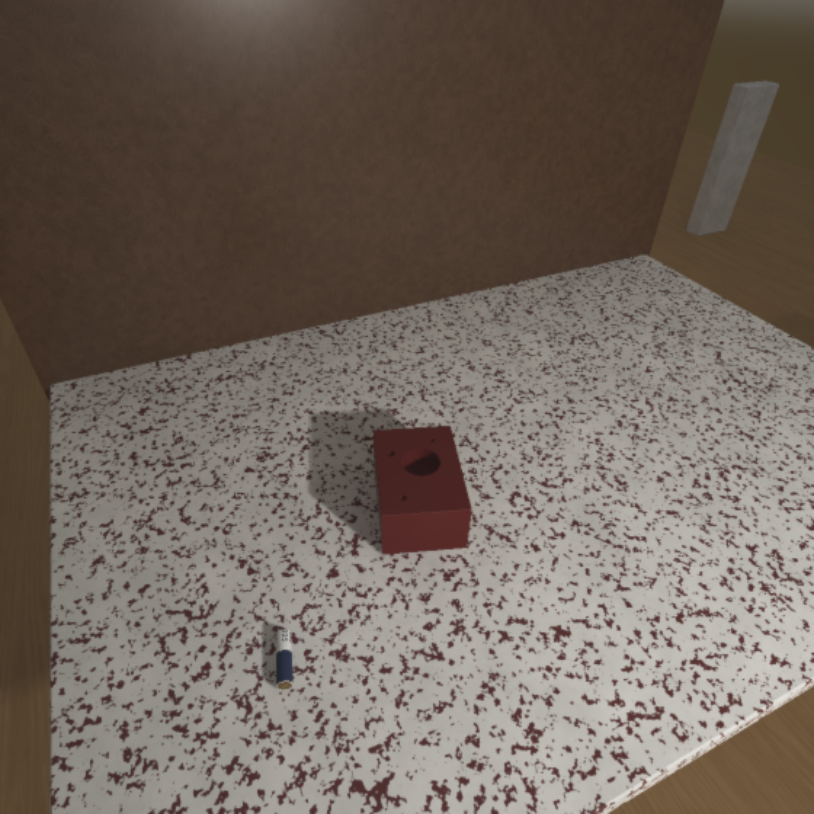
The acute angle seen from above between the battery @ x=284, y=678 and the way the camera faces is 11 deg.
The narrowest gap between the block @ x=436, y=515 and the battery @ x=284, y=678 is 126 millimeters.
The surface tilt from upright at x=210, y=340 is 1 deg.
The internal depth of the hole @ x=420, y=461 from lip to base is 23 millimeters.
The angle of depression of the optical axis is 39 deg.
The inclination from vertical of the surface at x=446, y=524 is 0 deg.
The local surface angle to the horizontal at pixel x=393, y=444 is 1 deg.
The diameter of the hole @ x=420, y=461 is 43 millimeters.
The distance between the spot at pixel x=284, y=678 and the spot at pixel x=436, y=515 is 207 millimeters.
